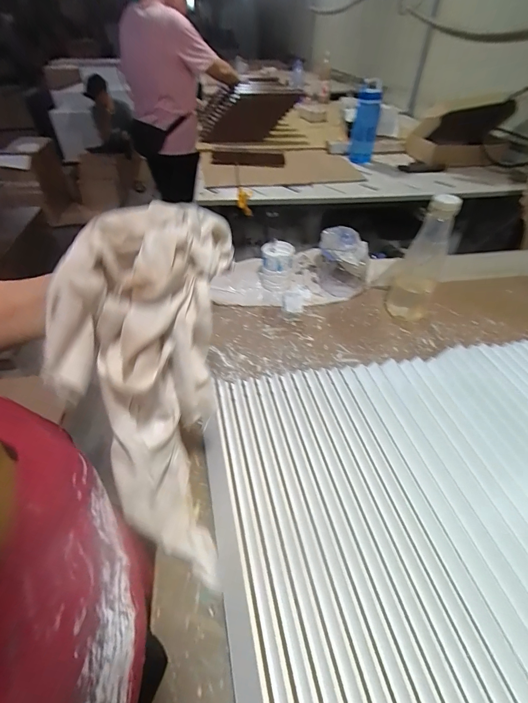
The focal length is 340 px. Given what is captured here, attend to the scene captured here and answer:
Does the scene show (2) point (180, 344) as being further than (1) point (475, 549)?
No

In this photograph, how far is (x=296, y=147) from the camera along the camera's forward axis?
1836mm

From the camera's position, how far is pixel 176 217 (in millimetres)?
270

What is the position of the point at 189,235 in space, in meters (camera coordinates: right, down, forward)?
(-0.060, -0.094, 0.275)

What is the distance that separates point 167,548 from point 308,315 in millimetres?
470

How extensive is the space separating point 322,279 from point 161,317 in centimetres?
55.5

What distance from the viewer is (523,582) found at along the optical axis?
1.093 ft

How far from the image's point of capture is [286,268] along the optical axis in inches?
27.95

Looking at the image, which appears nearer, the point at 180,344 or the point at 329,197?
the point at 180,344

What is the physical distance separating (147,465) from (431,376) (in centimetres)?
42.1

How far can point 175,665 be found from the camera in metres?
0.303

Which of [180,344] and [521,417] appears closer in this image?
[180,344]

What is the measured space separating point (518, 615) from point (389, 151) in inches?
74.41

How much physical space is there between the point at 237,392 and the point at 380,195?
1.118m

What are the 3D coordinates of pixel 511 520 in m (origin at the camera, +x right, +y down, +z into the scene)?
(0.272, 0.186, 0.374)

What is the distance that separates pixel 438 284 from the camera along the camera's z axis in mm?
785

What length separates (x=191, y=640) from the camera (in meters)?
0.316

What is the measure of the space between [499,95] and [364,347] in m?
1.305

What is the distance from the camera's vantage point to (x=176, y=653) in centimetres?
30.9

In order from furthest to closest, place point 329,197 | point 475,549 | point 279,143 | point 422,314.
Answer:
point 279,143 > point 329,197 > point 422,314 > point 475,549

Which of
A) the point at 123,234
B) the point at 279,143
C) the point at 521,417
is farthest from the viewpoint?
the point at 279,143

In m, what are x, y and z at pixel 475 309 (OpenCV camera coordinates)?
(0.478, -0.095, 0.767)

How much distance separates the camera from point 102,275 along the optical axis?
0.816ft
